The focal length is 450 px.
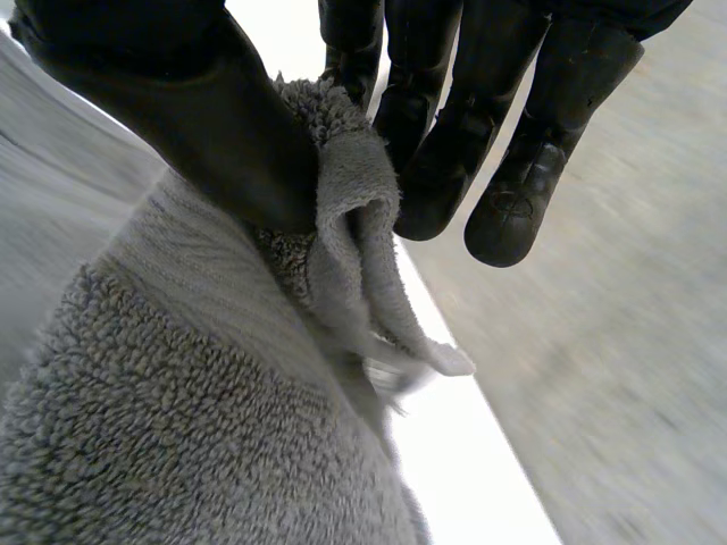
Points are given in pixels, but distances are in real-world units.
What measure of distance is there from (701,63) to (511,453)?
53.3 cm

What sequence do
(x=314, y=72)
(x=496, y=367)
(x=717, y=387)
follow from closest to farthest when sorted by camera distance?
(x=717, y=387) → (x=496, y=367) → (x=314, y=72)

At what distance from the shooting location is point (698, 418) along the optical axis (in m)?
0.459

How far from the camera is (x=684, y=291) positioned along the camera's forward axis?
495mm

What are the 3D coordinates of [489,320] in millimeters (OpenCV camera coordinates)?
(179, 72, 620)

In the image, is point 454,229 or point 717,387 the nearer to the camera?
point 717,387

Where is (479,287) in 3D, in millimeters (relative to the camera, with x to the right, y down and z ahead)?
(172, 27, 641)

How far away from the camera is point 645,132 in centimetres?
56.3

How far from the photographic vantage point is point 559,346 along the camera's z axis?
1.827ft

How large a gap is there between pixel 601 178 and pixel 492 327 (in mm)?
241

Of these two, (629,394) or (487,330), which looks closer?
(629,394)

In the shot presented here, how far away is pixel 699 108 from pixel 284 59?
1.950 feet

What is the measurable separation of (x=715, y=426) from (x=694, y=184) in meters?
0.268

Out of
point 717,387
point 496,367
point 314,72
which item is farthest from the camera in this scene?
point 314,72

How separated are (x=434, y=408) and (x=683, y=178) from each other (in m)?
0.402

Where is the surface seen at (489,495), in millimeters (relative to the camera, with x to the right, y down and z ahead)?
(125, 219, 429)

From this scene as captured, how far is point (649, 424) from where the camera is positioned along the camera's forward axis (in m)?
0.482

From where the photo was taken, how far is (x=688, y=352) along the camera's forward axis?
0.478 metres

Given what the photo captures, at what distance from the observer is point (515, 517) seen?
1.460ft

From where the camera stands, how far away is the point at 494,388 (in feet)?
1.935

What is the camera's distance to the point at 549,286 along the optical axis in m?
0.584

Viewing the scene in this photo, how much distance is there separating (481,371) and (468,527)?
0.862ft

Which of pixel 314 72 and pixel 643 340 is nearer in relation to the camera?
pixel 643 340
